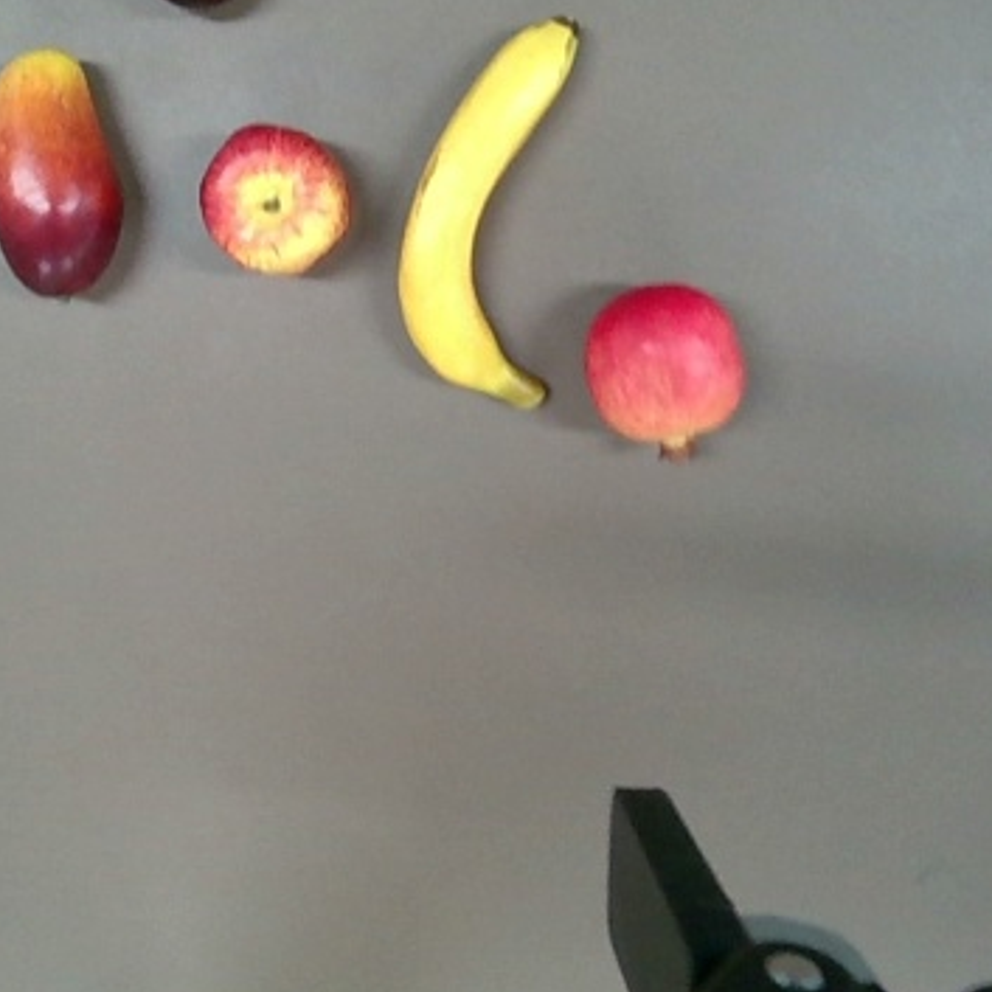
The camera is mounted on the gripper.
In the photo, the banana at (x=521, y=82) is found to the right of the gripper.
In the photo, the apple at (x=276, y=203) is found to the left of the gripper.
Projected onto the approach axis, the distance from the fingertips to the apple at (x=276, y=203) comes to 36.3 centimetres.
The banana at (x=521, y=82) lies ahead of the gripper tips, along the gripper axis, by 37.6 centimetres.
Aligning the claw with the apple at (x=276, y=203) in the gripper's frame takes 2.8 centimetres left and 13.9 centimetres up.
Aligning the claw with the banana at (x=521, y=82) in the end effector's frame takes 8.8 centimetres right and 19.8 centimetres up.
